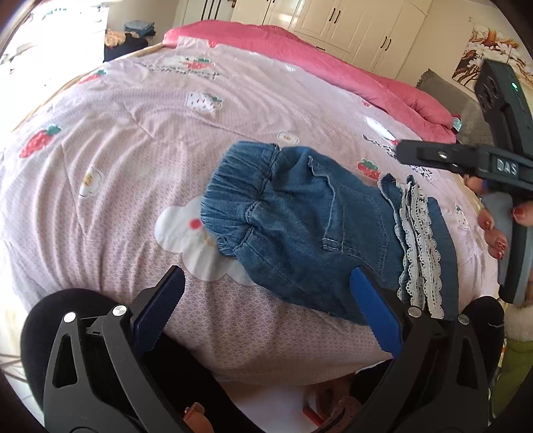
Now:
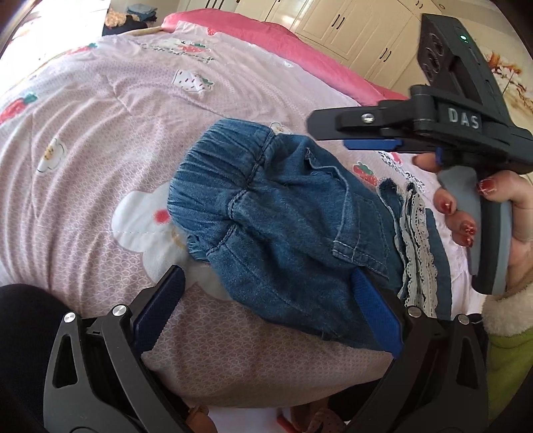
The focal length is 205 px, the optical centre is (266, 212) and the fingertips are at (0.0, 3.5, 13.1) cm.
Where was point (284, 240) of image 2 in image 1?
[287, 236]
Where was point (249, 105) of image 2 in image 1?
[257, 118]
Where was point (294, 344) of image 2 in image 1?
[307, 320]
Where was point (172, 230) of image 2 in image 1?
[204, 234]
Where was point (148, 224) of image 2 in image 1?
[185, 231]
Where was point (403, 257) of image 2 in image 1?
[403, 244]
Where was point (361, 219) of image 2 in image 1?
[350, 218]
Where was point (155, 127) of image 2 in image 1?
[178, 150]
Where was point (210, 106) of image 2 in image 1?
[222, 124]
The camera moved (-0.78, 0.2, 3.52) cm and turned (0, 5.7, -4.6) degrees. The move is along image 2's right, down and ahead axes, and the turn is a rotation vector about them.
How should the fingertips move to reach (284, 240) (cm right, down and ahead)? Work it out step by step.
In image 1: (287, 236)
Lens distortion: small
With the camera's turn undone = (287, 236) rotated by (0, -5.7, 4.6) degrees = (265, 237)
Shift in x = 265 − 284 = -19 px
Pixels from centre = 265 − 266 = -1 px
Depth = (focal length × move right − pixels from centre × move ahead) ÷ shift = (205 × (-0.78) − (-1) × 3.52) ÷ (-19) = (-159.9 − (-3.52)) ÷ (-19) = -156.38 ÷ (-19) = 8.2 cm
Right of the camera = (x − centre x) × depth ÷ focal length = (284 − 266) × 8.2 ÷ 205 = 0.7 cm
Down from the camera = (y − centre y) × depth ÷ focal length = (240 − 212) × 8.2 ÷ 205 = 1.1 cm
Offset = (right, down, depth) − fingertips = (0.7, 1.1, 8.2) − (0.0, 3.5, 13.1) = (0.7, -2.4, -4.9) cm
Between the fingers? no
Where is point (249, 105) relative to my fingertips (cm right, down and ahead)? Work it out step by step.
In image 1: (257, 118)
Lens distortion: too large to triangulate
Estimated depth ≈ 26.7 cm
Right of the camera ≈ -2.4 cm
Down from the camera ≈ -15.5 cm
Offset = (right, down, depth) − fingertips = (-2.4, -15.5, 26.7) − (0.0, 3.5, 13.1) = (-2.4, -19.0, 13.6) cm
Between the fingers? no
